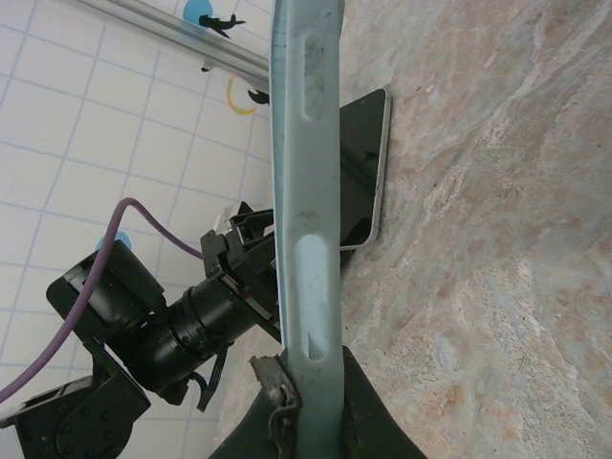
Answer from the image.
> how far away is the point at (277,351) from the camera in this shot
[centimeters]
About 41.6 centimeters.
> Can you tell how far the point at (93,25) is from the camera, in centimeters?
Close to 56.0 centimeters.
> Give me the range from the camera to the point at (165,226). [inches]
The depth is 23.1 inches.
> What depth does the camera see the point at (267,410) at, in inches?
2.5 inches, roughly.
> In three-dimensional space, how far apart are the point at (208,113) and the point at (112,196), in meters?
It's about 0.208 meters.
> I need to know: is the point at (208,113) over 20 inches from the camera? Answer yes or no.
Yes
